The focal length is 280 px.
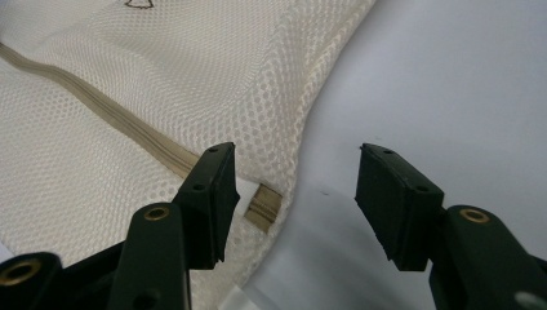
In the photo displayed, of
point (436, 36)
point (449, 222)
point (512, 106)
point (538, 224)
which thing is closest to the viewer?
point (449, 222)

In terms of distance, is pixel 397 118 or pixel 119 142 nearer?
pixel 397 118

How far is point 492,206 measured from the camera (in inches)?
4.23

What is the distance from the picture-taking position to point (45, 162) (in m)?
0.18

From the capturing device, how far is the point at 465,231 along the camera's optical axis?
0.204ft

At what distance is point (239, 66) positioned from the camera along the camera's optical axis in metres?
0.18

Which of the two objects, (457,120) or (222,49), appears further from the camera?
(222,49)

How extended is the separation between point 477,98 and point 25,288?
17.0cm

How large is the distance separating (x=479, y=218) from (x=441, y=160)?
5.9 centimetres

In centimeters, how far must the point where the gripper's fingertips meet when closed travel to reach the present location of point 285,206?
1.8

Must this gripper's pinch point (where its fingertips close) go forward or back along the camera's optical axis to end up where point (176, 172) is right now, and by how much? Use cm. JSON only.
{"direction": "forward", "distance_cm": 2.7}

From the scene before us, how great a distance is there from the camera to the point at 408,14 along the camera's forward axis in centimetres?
16.2

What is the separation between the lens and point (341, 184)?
12.6 cm

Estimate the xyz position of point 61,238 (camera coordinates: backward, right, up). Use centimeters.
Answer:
(-14.2, -10.8, -4.3)

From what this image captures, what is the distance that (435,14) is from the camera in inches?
6.21

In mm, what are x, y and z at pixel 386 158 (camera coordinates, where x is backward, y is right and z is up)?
(-86, 35, -1)

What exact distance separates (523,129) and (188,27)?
0.672ft

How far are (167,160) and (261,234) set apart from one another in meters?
0.07

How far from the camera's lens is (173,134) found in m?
0.16

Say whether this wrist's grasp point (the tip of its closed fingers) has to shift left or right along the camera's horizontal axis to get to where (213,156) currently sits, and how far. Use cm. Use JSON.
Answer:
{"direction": "left", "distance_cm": 2.8}

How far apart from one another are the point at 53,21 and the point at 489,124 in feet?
1.12

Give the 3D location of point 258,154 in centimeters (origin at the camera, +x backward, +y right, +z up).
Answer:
(-12.0, -0.6, 0.0)

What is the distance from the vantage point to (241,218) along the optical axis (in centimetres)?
11.0

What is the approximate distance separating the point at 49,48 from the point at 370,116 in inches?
10.18

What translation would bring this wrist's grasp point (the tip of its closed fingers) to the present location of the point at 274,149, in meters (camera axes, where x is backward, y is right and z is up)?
(-0.007, -0.008, 0.009)

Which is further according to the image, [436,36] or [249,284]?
[436,36]

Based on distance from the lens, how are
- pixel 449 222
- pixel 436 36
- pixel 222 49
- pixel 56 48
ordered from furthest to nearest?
pixel 56 48
pixel 222 49
pixel 436 36
pixel 449 222
